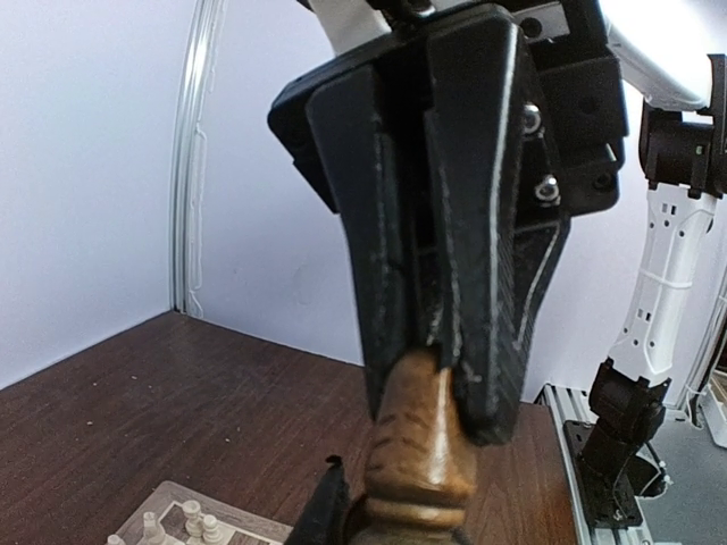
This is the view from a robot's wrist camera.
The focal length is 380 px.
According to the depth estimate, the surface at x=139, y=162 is 22.4 inches from the camera.
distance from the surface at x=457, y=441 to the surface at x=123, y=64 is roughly 27.9 inches
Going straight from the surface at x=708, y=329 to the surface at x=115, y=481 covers 34.2 inches.
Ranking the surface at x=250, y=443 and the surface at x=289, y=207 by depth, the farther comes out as the surface at x=289, y=207.
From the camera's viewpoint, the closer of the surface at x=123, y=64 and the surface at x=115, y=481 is the surface at x=115, y=481.
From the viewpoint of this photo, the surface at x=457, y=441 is 1.9 inches away.
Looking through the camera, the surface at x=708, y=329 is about 19.3 inches away.
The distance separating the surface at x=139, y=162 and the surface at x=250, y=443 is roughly 20.3 inches.
